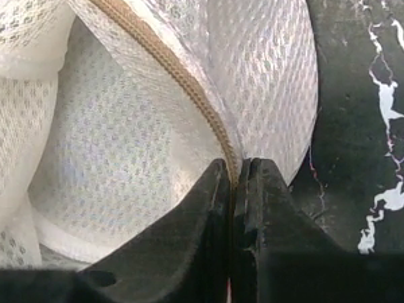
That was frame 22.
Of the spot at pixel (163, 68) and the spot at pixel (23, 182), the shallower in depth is the spot at pixel (163, 68).
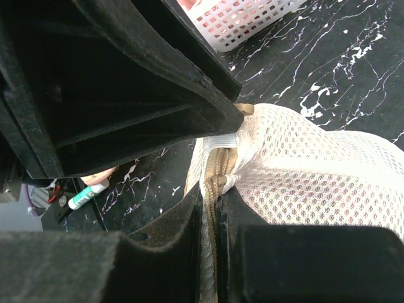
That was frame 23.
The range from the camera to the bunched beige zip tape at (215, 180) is 118 mm.
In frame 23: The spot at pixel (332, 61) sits 293 mm from the camera.
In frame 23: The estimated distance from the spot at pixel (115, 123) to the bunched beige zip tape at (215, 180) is 48 mm.
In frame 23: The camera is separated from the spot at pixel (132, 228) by 394 mm.
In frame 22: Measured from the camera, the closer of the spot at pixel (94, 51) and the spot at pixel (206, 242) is the spot at pixel (206, 242).
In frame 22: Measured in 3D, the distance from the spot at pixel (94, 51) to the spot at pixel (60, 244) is 83 mm.
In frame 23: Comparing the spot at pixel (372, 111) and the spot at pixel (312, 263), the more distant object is the spot at pixel (372, 111).
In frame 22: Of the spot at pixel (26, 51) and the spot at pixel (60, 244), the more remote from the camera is the spot at pixel (60, 244).
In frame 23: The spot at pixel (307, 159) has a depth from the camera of 147 mm.
